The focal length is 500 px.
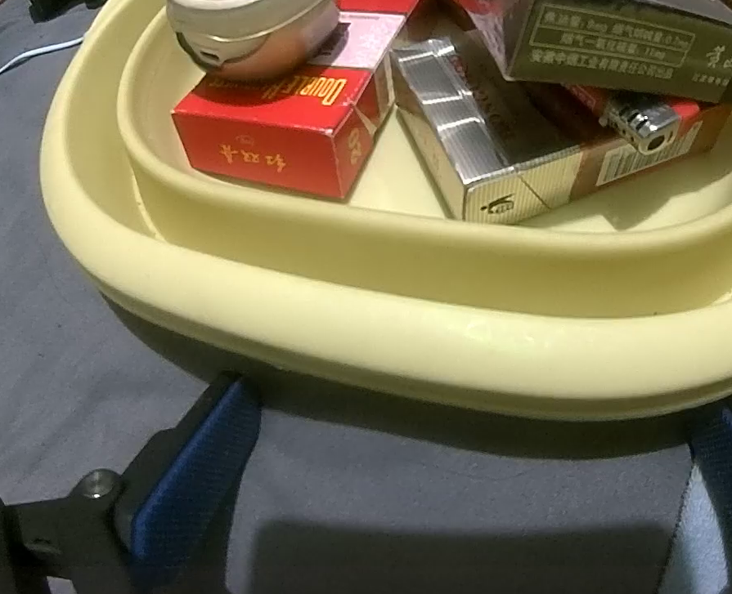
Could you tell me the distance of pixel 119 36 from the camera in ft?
0.441

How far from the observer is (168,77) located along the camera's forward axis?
0.145 m

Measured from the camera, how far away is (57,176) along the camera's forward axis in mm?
104

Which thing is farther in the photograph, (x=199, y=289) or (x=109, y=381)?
(x=109, y=381)

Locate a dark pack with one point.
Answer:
(630, 23)

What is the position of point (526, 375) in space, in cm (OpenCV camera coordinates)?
(2.2, 1.1, 6.9)

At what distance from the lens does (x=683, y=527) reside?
0.290 ft

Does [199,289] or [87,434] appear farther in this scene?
[87,434]

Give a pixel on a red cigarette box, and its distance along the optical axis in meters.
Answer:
(280,138), 0.115 meters

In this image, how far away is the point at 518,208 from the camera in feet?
0.367

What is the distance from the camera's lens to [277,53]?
0.110 meters

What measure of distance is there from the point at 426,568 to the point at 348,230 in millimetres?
72

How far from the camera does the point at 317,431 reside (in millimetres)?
115

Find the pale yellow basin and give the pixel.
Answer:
(475, 341)

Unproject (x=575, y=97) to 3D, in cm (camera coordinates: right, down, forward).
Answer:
(4.9, -4.7, 10.6)

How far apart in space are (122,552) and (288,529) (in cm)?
4.4

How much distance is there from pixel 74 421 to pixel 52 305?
0.125 ft

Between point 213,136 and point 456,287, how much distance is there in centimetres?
7.5

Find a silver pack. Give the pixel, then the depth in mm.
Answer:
[466,138], 106 mm

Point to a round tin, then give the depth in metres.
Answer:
(253, 7), 0.097 metres

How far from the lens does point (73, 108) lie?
11.7 cm

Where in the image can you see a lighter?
(643, 127)
